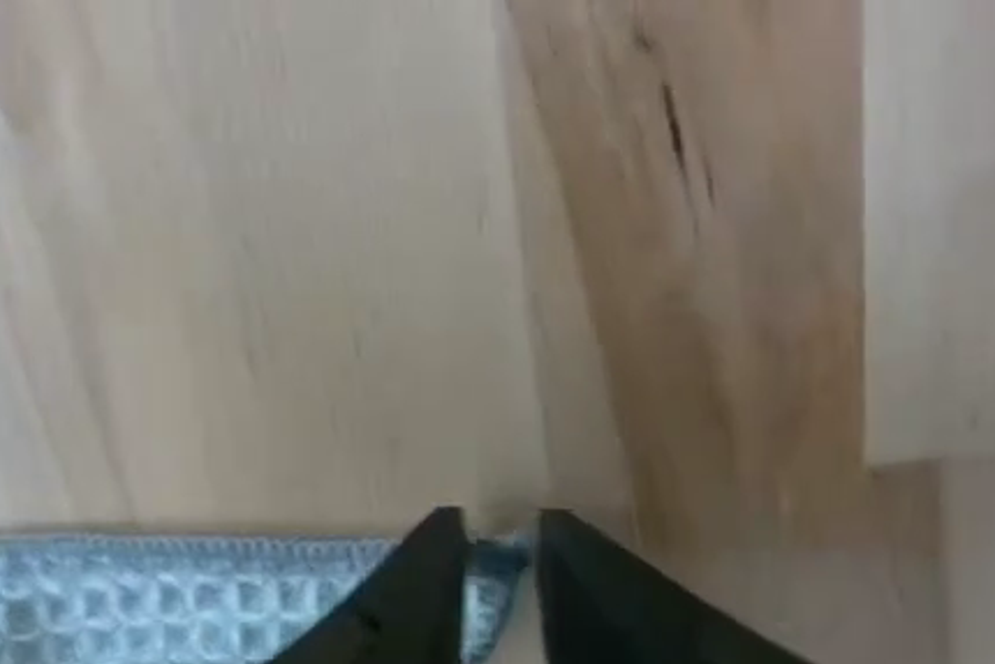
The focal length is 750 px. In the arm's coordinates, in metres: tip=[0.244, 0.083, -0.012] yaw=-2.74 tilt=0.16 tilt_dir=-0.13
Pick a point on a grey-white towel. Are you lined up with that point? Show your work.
Grey-white towel: at (500, 556)
Going straight down, the gripper lands at: (516, 529)
Error right in the picture ≈ -0.002 m
Error up in the picture ≈ -0.004 m
Picture right, in the arm's axes = (cos(yaw), sin(yaw)) = (cos(-2.74), sin(-2.74)) = (-0.920, -0.391)
Picture up, in the arm's axes = (-sin(yaw), cos(yaw)) = (0.391, -0.920)
Move = error right × picture right + error up × picture up = -0.002 × (-0.920, -0.391) + (-0.004) × (0.391, -0.920) = (0.000, 0.004) m
Goal = tip + move = (0.244, 0.083) + (0.000, 0.004) = (0.244, 0.087) m
Distance to move = √(0.000² + 0.004²) = 0.004 m
Lined up (within 0.02 m)? 0.004 < 0.02, so yes
